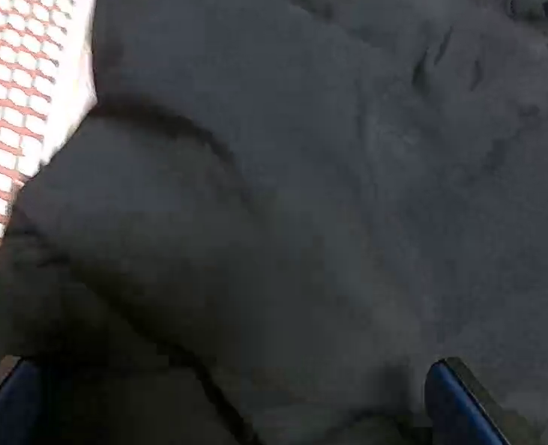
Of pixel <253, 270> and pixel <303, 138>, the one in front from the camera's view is pixel <253, 270>.
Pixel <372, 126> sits 16.3 cm from the camera.
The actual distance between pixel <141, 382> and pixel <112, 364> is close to 0.9 cm.
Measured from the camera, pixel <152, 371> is 11.3 cm away.
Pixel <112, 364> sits 11.2 cm from the camera.
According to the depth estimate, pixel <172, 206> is 12.5 cm from the camera.
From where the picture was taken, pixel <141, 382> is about 11.1 cm away.
